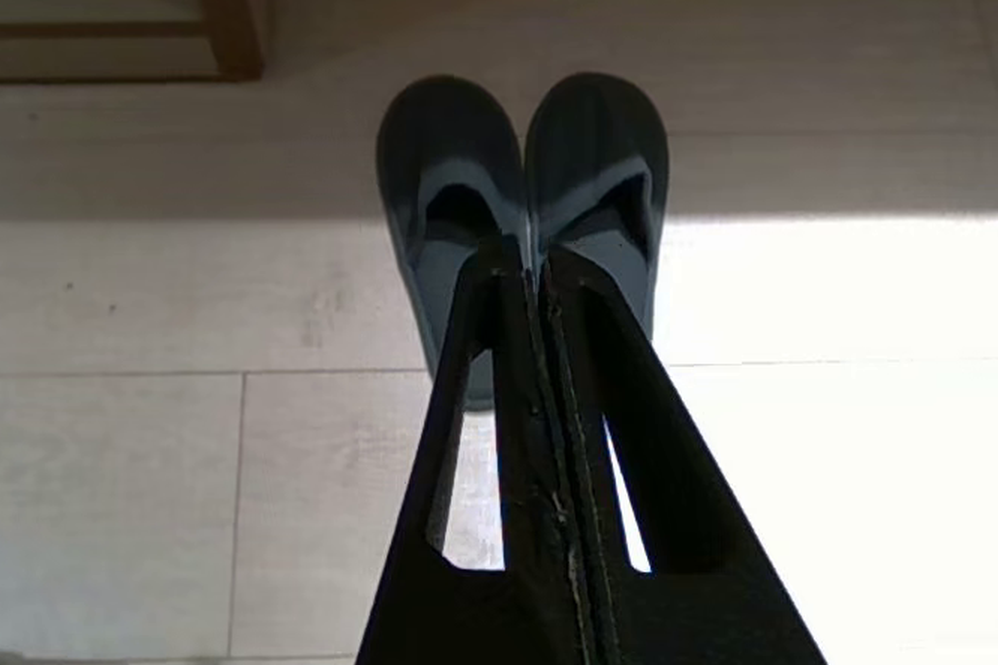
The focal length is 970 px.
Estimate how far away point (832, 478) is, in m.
0.697
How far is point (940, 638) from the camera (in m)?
0.657
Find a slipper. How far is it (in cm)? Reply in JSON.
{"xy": [444, 149], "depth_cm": 72.5}
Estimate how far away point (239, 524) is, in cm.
67.5
